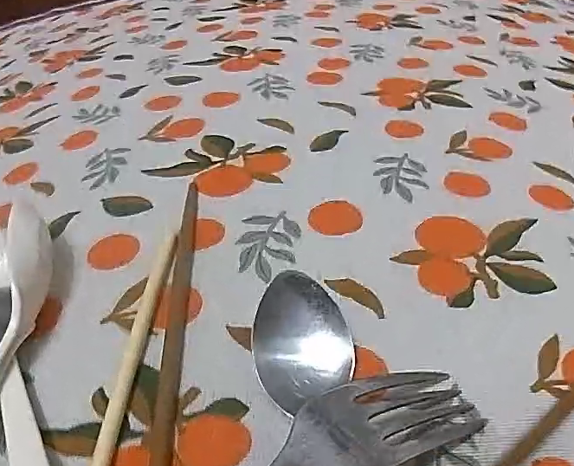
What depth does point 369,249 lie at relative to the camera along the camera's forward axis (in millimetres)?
193

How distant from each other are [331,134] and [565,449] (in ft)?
0.584

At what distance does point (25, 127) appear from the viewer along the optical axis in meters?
0.313

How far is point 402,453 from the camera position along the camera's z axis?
0.411 feet

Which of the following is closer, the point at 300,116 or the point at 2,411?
the point at 2,411

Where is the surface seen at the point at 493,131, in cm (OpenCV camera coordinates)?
(10.6, -5.7, 26.0)

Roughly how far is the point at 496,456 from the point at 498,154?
0.513 ft

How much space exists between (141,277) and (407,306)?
0.311ft

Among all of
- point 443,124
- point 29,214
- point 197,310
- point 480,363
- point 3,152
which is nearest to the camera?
point 480,363

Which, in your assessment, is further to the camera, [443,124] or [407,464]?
[443,124]

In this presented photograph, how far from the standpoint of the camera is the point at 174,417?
14.3 centimetres

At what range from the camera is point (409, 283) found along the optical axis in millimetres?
179

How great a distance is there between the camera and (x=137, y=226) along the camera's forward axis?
215 millimetres

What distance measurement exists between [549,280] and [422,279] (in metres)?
0.049

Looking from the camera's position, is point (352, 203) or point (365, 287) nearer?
point (365, 287)

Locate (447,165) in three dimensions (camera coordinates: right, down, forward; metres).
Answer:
(0.072, -0.033, 0.235)

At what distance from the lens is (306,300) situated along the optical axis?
15.5 cm

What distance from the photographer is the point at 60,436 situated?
5.52 inches

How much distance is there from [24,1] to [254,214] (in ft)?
4.128

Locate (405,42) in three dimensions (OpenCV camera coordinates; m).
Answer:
(0.086, -0.140, 0.362)

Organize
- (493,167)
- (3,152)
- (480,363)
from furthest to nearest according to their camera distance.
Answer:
(3,152)
(493,167)
(480,363)

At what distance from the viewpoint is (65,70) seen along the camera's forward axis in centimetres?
38.9

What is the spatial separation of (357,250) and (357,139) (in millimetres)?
81
